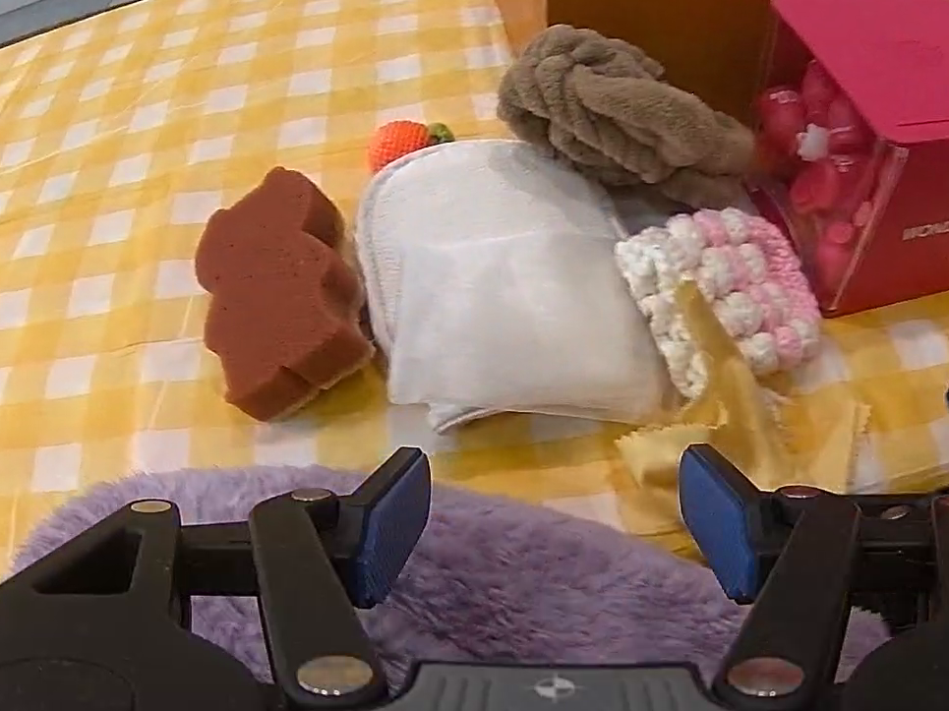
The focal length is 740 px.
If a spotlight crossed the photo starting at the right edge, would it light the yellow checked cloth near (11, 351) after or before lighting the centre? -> after
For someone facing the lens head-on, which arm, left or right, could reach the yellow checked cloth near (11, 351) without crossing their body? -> right
